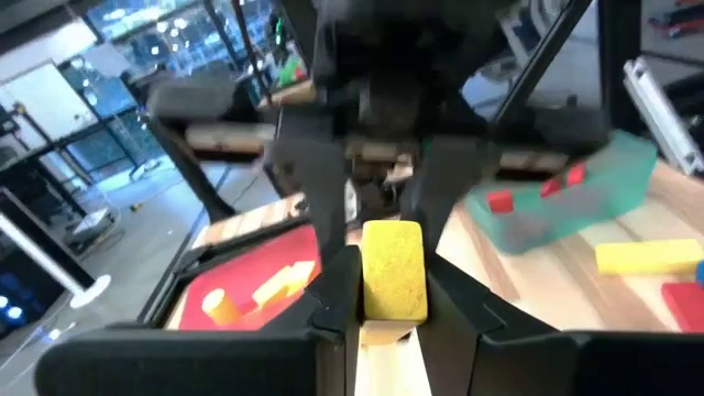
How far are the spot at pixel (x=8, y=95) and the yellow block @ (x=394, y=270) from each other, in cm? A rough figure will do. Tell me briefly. 446 centimeters or so.
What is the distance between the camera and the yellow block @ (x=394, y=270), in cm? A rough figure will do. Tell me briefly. Looks like 9 centimeters.
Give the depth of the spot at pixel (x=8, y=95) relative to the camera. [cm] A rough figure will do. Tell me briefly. Somewhere near 315 centimeters.
